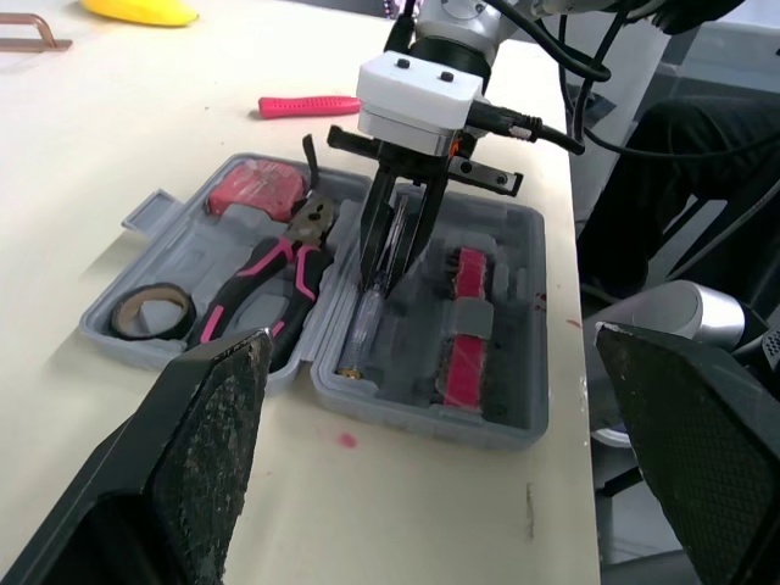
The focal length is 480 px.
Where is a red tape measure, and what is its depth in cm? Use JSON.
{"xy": [255, 193], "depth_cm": 33.7}
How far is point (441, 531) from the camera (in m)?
0.204
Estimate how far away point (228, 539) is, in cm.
7.6
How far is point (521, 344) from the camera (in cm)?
26.9
